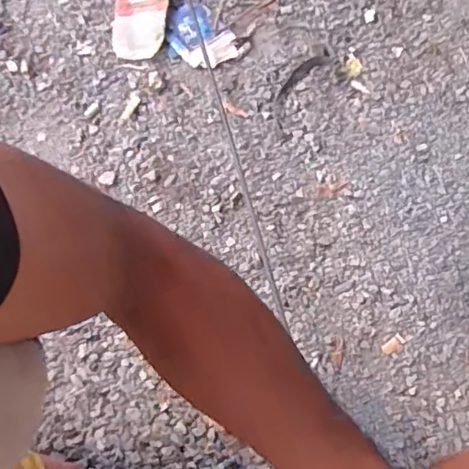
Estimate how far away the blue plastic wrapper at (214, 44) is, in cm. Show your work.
Endpoints: (166, 37), (236, 37)
Real span ≈ 9.6 cm
Span in the image = 236 − 166 = 70 px
Focal length ≈ 560 px
Distance from the camera = focal length × real span ÷ span in the image = 560 × 9.6 ÷ 70 = 76.8 cm
